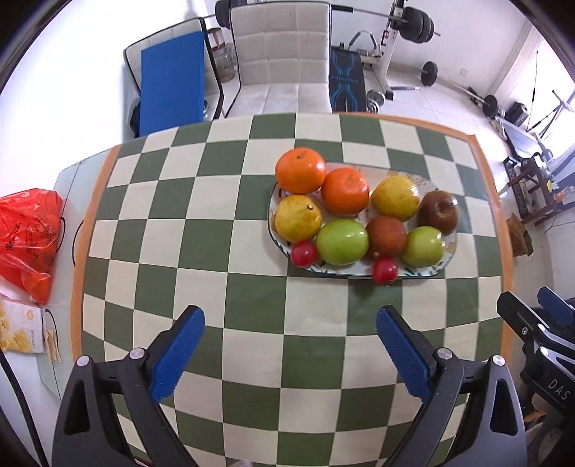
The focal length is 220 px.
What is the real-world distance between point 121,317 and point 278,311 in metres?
0.26

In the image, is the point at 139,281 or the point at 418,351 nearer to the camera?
the point at 418,351

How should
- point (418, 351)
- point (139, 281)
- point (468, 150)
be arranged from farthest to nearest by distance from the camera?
point (468, 150) > point (139, 281) > point (418, 351)

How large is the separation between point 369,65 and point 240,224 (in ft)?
6.85

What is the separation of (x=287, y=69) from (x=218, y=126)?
0.64 m

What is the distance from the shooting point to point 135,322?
0.26 m

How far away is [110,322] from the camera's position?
0.26 metres

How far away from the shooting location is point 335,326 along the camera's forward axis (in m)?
0.26

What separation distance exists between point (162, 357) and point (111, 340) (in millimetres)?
329

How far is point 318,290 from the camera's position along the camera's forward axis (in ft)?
0.88

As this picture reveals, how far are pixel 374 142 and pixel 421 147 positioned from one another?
9.6 cm

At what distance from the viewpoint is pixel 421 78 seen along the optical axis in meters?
1.42

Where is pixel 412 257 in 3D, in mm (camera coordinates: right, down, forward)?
(145, 16, 232)

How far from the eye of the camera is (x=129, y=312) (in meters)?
0.27

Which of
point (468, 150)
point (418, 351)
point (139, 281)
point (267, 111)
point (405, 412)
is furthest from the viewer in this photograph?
point (267, 111)

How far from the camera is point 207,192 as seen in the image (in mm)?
311

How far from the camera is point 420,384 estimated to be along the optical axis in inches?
2.41

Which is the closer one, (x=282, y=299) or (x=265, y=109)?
(x=282, y=299)

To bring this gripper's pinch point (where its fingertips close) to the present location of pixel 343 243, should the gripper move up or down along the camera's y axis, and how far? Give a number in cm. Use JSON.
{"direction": "up", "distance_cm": 3.6}

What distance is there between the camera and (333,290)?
10.51 inches

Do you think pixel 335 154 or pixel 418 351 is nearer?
pixel 418 351

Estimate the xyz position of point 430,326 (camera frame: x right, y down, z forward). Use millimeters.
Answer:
(197, 115, 246)

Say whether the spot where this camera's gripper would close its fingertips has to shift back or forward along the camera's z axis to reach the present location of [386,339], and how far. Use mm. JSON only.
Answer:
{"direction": "back", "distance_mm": 34}

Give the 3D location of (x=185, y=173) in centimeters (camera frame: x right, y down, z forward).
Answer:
(-17.2, -11.7, 32.4)

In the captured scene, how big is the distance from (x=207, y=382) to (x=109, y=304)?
0.21 meters

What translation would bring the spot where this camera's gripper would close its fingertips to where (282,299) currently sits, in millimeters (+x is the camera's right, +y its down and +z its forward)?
(-8, 33, 136)

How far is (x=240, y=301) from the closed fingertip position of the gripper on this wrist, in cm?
15.4
